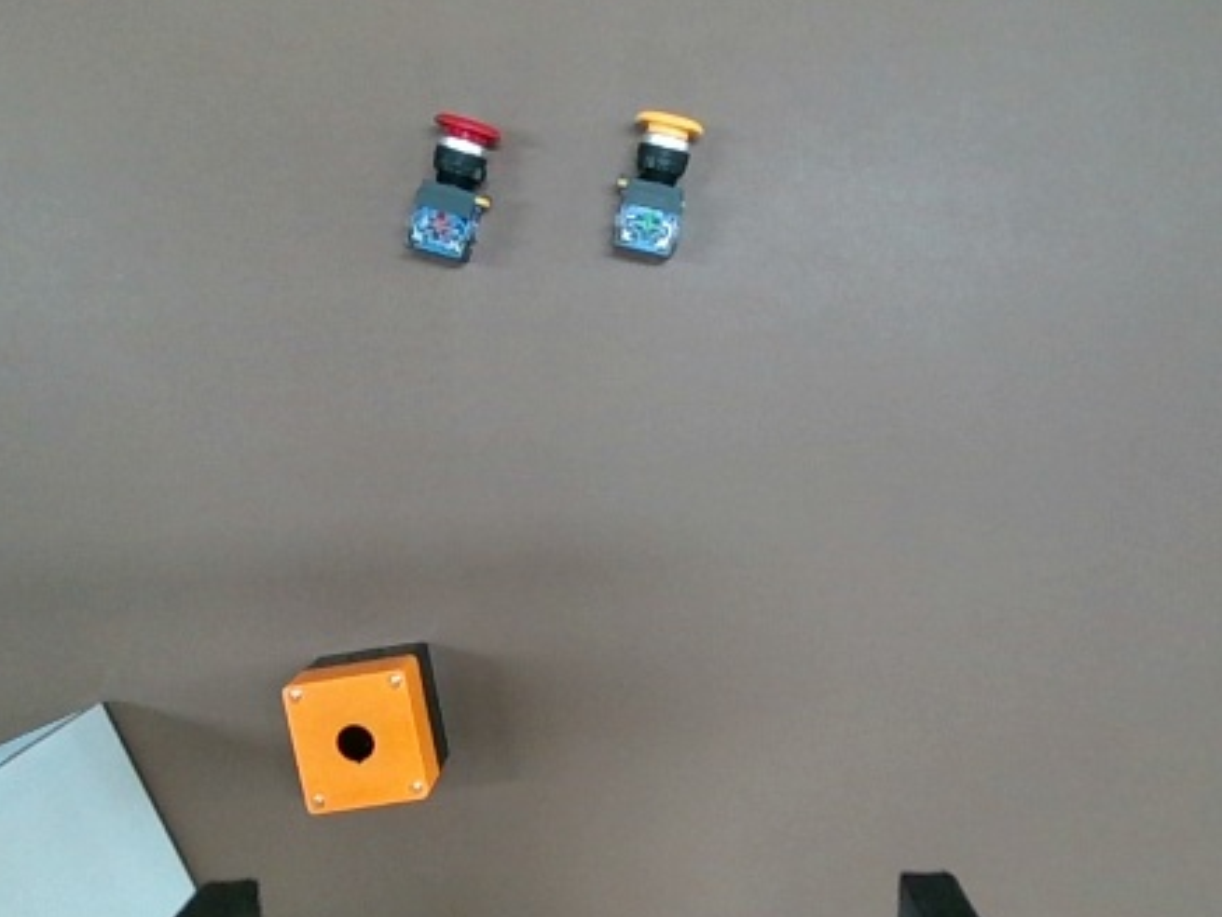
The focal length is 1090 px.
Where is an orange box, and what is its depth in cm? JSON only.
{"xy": [362, 714], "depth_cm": 61.1}
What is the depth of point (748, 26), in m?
0.618
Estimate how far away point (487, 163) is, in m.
0.631
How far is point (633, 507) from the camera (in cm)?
65.8
